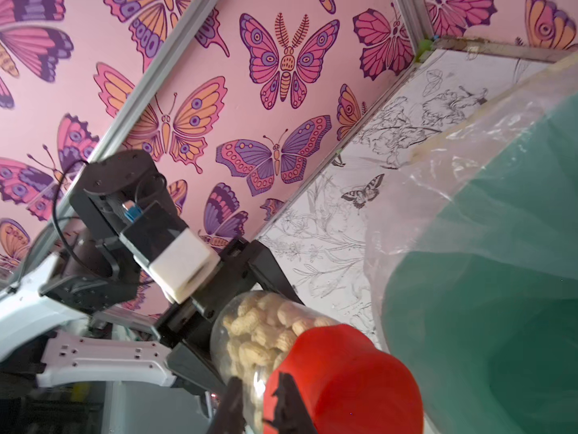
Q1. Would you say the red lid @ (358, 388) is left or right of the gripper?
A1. right

